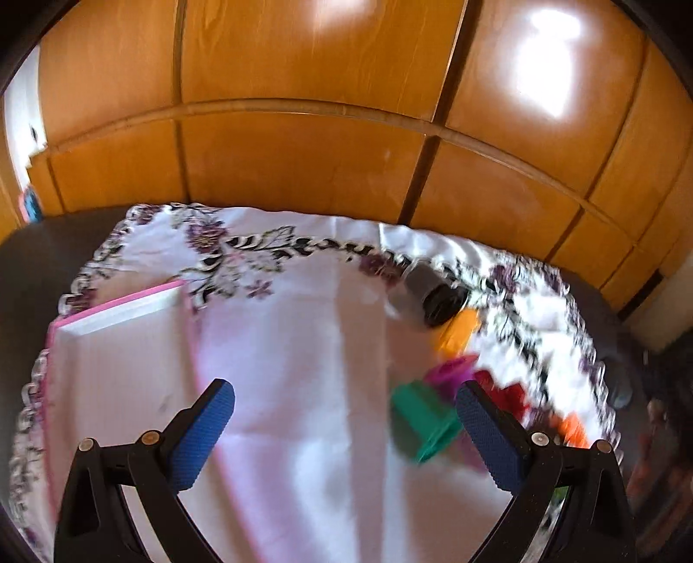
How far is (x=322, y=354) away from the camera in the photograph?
240mm

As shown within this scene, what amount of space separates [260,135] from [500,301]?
1.380 ft

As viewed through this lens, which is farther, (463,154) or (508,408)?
(463,154)

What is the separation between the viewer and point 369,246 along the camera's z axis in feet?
1.14

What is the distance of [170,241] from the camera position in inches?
11.40

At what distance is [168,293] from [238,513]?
20.7 centimetres

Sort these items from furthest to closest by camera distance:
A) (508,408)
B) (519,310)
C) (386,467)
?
(519,310) → (508,408) → (386,467)

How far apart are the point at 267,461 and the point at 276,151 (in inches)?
15.14

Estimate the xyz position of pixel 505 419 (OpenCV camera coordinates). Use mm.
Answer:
(56, 40, 74)

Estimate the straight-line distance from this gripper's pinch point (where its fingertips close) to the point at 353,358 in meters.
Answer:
0.12

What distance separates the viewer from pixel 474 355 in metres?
0.24

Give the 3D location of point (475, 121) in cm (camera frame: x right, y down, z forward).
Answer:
(19.5, -27.0, 29.2)

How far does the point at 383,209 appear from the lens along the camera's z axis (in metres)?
0.43

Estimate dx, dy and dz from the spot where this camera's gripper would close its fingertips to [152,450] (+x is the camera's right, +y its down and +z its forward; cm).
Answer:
(-5.7, 0.9, -7.6)

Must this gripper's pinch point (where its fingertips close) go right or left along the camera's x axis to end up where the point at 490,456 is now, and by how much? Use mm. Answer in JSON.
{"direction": "right", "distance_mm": 51}

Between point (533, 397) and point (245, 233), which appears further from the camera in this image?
point (245, 233)

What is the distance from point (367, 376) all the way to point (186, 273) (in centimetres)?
23.0

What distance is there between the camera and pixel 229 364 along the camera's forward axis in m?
0.21

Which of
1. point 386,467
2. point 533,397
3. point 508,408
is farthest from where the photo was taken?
point 533,397

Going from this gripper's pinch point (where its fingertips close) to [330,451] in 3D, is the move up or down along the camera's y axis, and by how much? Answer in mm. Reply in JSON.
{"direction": "down", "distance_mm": 83}

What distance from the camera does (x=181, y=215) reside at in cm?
32.5

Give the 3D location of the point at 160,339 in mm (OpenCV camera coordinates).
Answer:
(-176, 35, 210)

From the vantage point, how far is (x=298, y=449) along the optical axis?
0.18 metres

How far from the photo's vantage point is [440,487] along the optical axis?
17.9cm

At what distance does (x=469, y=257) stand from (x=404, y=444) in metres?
0.30

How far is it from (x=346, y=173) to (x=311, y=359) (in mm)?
287

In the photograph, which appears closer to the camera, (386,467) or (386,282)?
(386,467)
